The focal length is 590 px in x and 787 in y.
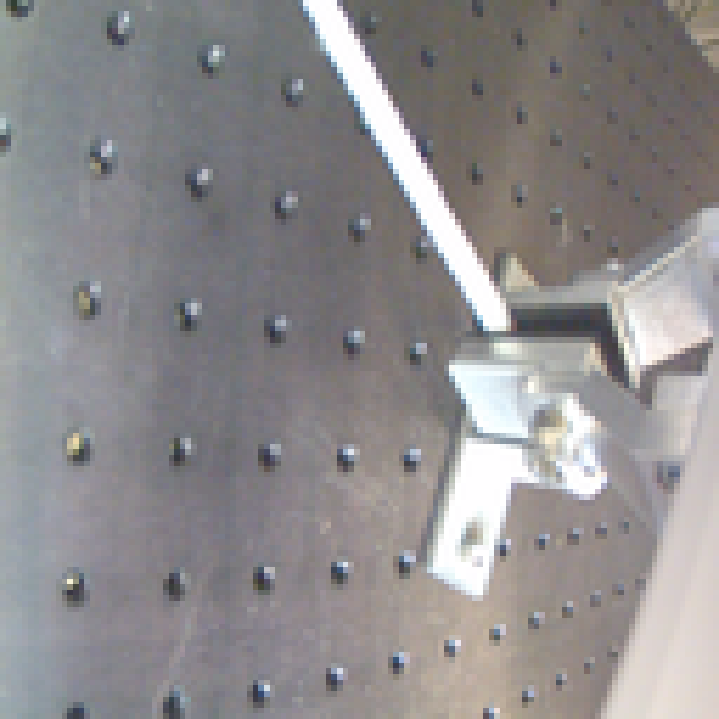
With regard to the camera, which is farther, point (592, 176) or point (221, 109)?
point (592, 176)

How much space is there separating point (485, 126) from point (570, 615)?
0.149 m

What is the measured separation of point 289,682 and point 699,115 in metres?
0.342

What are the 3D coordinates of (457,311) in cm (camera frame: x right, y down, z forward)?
(3.2, -1.1, 18.2)

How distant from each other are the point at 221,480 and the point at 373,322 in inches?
2.11

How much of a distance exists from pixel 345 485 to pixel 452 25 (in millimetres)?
117

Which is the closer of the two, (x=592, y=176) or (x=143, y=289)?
(x=143, y=289)

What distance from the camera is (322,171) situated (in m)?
0.152

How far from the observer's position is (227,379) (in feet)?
0.448

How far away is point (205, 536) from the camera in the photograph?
133 mm

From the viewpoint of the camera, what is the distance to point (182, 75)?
0.129 meters

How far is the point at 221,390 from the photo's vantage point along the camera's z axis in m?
0.136

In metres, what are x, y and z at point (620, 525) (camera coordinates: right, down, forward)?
(0.122, 0.058, 0.249)

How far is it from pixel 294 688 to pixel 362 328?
75 mm

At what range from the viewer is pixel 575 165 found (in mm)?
225

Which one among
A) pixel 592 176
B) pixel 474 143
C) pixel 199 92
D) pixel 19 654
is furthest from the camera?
pixel 592 176

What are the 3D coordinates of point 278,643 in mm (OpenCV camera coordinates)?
(-20, 55, 144)

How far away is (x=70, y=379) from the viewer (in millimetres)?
115

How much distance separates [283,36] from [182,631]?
0.114 meters

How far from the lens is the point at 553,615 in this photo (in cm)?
21.6

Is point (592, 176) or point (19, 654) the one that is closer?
point (19, 654)

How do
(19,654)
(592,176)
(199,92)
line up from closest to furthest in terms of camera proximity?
(19,654) → (199,92) → (592,176)

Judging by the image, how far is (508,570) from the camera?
198mm
